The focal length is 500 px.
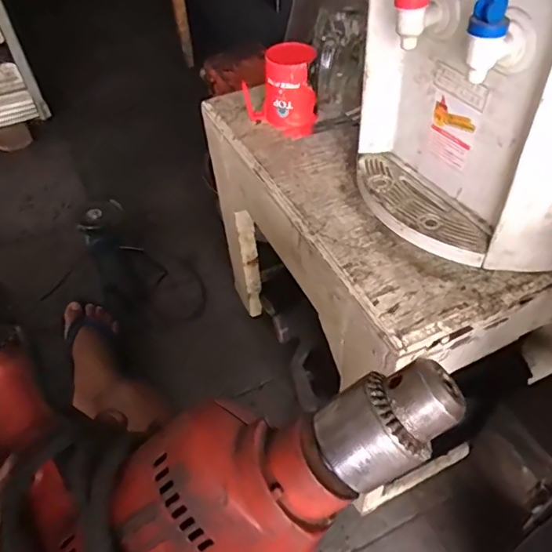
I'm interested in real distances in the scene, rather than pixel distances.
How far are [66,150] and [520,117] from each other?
129.0cm

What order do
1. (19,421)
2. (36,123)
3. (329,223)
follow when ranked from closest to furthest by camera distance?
(19,421), (329,223), (36,123)

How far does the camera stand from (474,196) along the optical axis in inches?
19.46

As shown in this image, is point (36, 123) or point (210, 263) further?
point (36, 123)

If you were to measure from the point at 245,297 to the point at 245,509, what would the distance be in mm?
720

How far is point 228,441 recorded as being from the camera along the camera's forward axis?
23.0 centimetres

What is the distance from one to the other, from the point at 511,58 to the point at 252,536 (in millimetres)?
378

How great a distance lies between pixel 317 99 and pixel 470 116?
0.744ft

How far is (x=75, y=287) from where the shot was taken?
1.00 meters

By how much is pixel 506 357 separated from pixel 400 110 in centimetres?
43.1

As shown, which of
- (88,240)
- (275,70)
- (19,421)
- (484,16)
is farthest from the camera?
(88,240)

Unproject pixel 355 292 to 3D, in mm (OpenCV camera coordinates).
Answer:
(74, 15, 467)

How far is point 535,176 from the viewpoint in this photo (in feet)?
1.30

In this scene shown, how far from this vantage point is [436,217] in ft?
1.65

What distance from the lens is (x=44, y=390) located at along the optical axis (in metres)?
0.31

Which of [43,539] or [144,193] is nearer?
[43,539]

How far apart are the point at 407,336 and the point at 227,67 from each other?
711 millimetres

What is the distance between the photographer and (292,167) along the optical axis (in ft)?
1.96

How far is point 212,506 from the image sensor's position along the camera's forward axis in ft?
0.71

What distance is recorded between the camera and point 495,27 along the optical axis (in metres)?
0.36

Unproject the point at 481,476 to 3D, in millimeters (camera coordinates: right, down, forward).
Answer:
(300, 292, 733)

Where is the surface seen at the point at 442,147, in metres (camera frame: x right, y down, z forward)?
(0.167, -0.129, 0.504)
